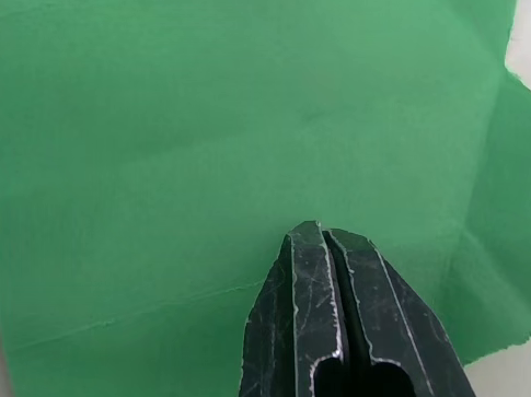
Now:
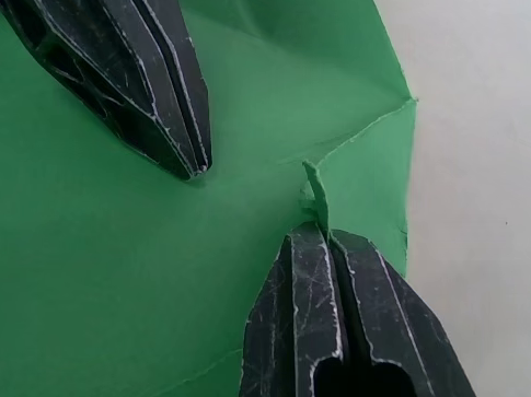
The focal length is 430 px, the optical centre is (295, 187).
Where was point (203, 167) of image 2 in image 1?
moved
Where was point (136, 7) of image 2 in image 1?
moved
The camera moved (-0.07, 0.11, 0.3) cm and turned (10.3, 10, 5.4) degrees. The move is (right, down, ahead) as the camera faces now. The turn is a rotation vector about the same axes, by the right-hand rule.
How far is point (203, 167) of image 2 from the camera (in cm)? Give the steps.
In image 1: it moved, so can't triangulate
Depth ≈ 9.9 cm
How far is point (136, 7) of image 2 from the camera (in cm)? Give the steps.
In image 1: it moved, so can't triangulate
Depth ≈ 9.2 cm
